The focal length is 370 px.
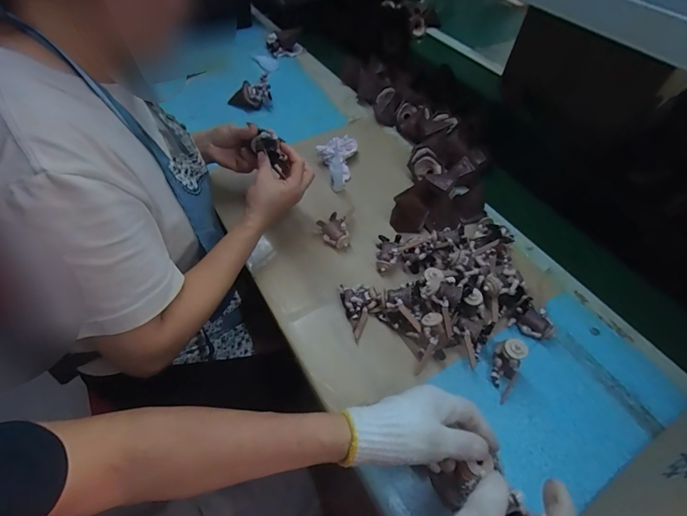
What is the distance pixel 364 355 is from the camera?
50.8 centimetres

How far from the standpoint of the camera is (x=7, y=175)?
1.003ft

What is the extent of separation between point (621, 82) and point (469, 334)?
0.699m

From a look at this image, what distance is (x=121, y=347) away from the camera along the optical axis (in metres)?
0.413

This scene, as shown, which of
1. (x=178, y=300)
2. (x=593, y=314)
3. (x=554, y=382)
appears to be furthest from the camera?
(x=593, y=314)

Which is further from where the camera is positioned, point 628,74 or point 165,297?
point 628,74

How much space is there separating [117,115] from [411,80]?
734 mm

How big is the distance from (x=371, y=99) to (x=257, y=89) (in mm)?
268

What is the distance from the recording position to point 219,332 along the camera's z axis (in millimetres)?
649

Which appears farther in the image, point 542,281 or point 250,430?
point 542,281

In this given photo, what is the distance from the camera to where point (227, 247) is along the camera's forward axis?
50.2cm

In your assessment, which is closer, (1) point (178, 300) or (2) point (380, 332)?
(1) point (178, 300)

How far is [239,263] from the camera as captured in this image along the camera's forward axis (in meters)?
0.516

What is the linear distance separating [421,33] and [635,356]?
1042 millimetres

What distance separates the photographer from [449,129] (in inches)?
29.19

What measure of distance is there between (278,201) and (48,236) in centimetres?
26.3

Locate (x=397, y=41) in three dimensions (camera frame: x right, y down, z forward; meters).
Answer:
(0.166, -0.666, 1.128)

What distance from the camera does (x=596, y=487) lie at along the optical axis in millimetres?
409

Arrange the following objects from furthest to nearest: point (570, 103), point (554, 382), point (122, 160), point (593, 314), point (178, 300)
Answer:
point (570, 103) > point (593, 314) > point (554, 382) > point (178, 300) > point (122, 160)

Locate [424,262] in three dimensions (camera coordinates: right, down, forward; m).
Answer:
(0.127, 0.006, 0.574)

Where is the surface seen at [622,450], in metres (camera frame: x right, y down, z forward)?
(0.332, 0.229, 0.435)

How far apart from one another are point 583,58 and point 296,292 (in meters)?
0.835

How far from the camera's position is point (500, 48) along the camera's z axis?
1.105 meters
